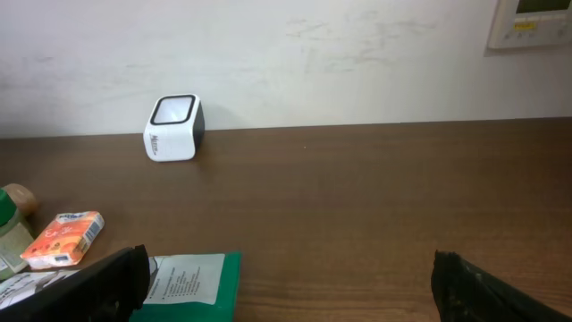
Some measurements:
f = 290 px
The picture puts the small jar near column 16, row 238 at a depth of 311 mm.
For alignment with the small jar near column 16, row 238, the direction of travel is left.
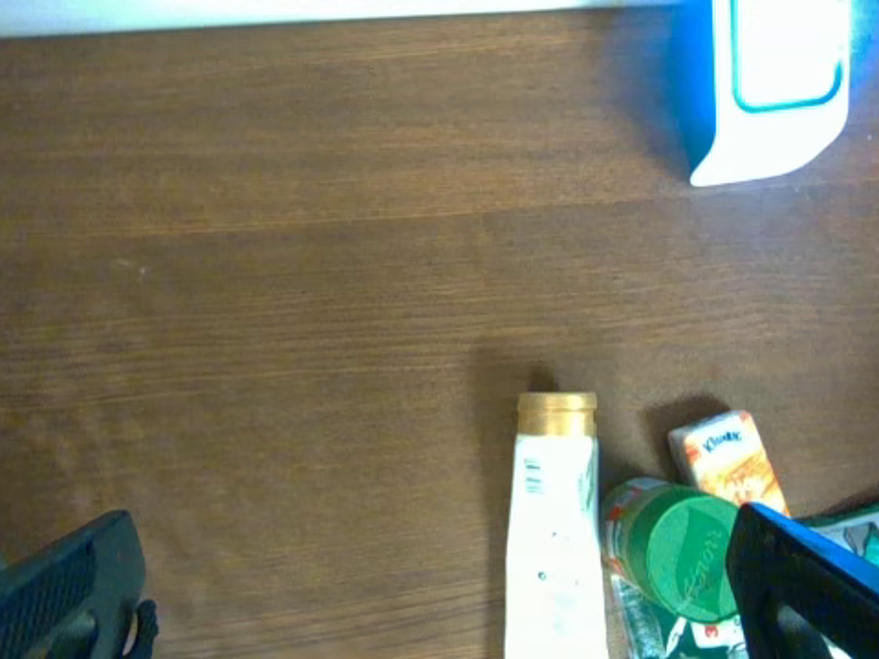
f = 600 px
The picture puts the white barcode scanner at a depth of 361 mm.
For alignment with the white barcode scanner, the direction of travel is right.
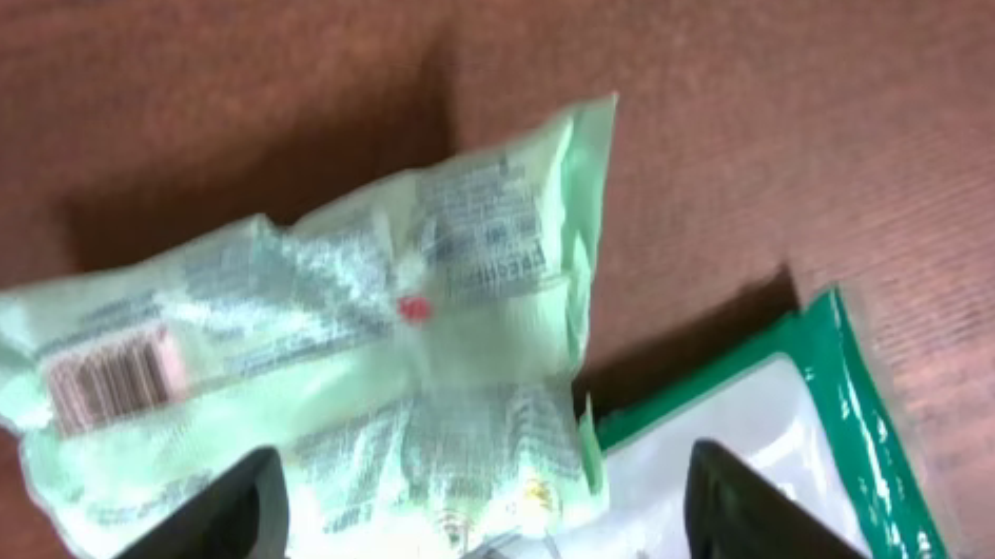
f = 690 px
The picture puts the pale green printed pouch at a depth of 118 mm.
For alignment with the barcode near column 106, row 382, the direction of travel is left.
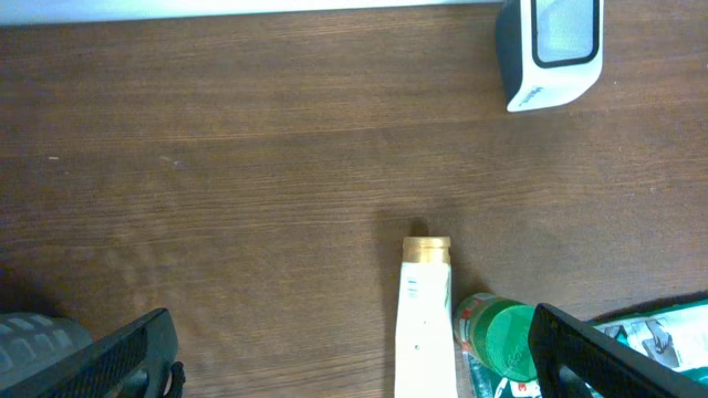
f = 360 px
The picture puts the white barcode scanner at a depth of 357 mm.
For alignment with the white barcode scanner, the direction of travel is right.
